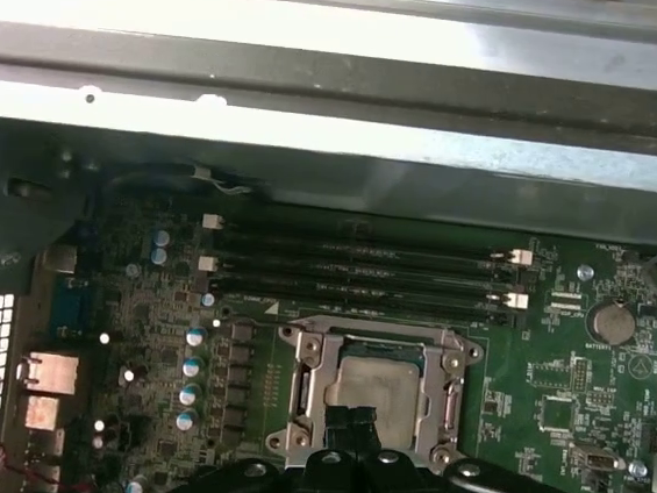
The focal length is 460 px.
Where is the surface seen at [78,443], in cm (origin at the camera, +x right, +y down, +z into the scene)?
(-12.5, 9.9, 22.5)

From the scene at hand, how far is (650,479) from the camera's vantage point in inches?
9.10

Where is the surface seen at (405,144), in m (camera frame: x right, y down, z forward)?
(0.014, -0.019, 0.086)

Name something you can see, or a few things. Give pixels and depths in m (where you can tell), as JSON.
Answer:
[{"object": "cpu cover", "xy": [311, 384], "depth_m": 0.224}, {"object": "case wall", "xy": [299, 161]}]

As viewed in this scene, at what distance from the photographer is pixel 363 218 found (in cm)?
23.4

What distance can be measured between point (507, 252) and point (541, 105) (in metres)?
0.15

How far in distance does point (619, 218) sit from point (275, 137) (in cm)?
16.1

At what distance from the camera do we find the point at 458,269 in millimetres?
232

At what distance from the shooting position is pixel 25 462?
0.21 meters

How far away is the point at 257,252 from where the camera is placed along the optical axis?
9.12 inches

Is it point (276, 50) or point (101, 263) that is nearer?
point (276, 50)

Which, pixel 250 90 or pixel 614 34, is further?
pixel 614 34

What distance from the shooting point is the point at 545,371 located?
0.23m

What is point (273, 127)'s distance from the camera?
8.6 centimetres

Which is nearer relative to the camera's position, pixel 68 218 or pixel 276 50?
pixel 276 50

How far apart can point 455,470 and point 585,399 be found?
0.16 metres

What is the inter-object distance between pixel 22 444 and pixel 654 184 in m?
0.26

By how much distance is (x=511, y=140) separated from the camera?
86 millimetres
